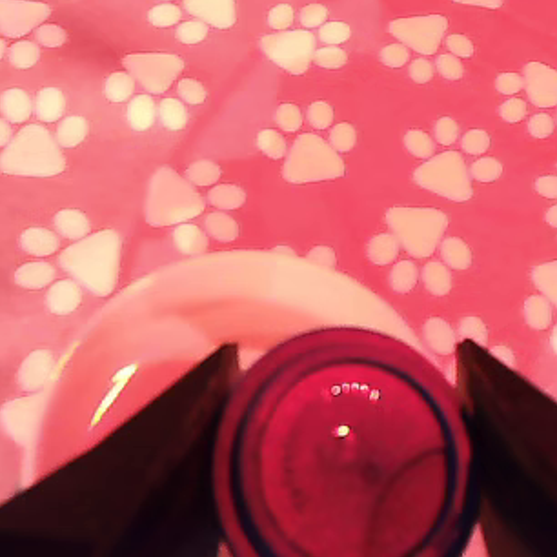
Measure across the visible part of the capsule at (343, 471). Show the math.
Real span ≈ 3.3 cm
Edges: (212, 471), (472, 471)
Span in pixels = 472 − 212 = 260 px
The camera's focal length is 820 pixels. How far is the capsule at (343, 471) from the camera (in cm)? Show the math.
Depth = focal length × real span / span in pixels = 820 × 3.3 / 260 = 10.4 cm
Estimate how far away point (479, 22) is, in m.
0.311
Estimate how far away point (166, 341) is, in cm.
18.6
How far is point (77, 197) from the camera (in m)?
0.257
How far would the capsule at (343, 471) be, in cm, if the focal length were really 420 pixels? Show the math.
Depth = focal length × real span / span in pixels = 420 × 3.3 / 260 = 5.3 cm
